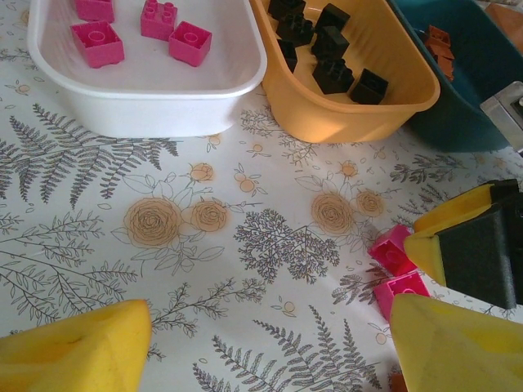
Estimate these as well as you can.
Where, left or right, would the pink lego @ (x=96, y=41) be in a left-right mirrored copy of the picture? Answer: right
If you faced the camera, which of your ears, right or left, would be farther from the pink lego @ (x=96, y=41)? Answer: left
